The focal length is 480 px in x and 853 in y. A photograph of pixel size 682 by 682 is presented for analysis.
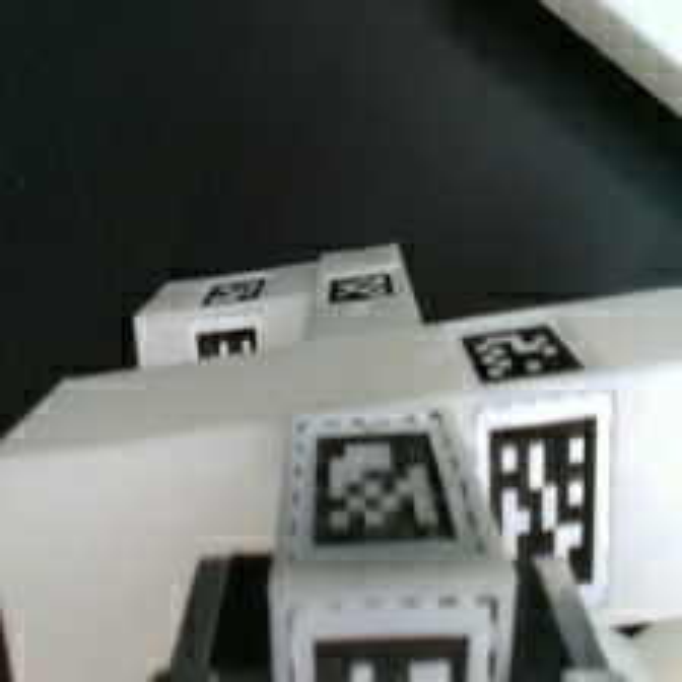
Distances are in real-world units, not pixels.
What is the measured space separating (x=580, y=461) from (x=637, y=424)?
0.036 ft

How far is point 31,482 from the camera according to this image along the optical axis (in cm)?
8.7

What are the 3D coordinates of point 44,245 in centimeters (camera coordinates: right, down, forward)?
(-11.6, -2.0, 18.5)

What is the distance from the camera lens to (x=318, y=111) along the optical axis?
0.178m

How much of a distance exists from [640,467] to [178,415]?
0.286 ft

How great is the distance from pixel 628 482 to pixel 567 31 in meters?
0.116

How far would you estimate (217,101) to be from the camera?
17.7 centimetres

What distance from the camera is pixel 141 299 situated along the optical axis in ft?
0.617

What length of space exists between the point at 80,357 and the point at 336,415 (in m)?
0.151

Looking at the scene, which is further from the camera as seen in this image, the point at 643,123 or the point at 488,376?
the point at 643,123

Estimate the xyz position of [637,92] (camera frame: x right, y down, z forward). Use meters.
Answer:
(0.106, -0.050, 0.176)

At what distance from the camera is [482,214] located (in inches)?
7.18

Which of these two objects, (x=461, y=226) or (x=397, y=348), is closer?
(x=397, y=348)

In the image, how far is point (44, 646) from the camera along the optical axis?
92 millimetres

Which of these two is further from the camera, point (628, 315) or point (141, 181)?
point (141, 181)

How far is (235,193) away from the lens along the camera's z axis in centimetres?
18.2

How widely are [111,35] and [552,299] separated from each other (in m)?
0.173

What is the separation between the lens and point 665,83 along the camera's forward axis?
163 mm

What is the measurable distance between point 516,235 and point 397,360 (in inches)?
4.03

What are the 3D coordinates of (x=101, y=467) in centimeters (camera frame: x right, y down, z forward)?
(-4.4, 1.3, 8.7)

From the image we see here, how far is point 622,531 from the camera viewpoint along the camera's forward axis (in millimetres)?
92
